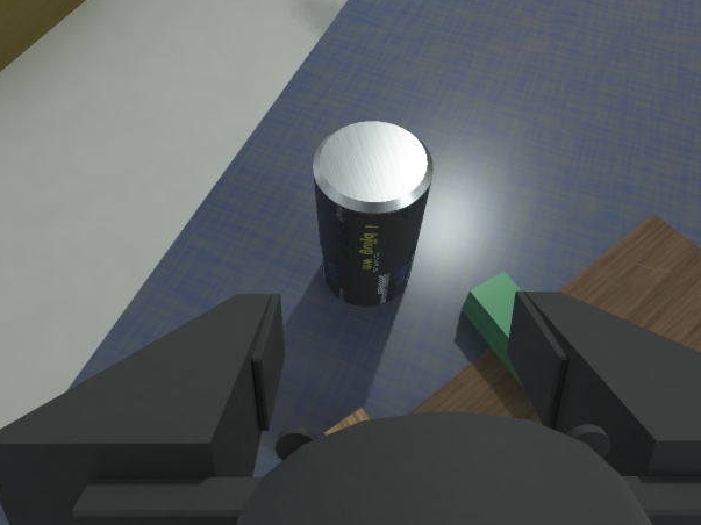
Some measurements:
Point <112, 40> has a depth from the camera of 1598mm.
Between the can at <370, 209> and point <106, 193>, the object deeper in the scene is point <106, 193>.
distance from point <112, 40> to the can at <370, 209> is roughly 1733mm
The depth at point <570, 80> is 473mm.
Point <109, 325> sits 1082mm from the camera.
The depth at point <269, 239> is 378mm.
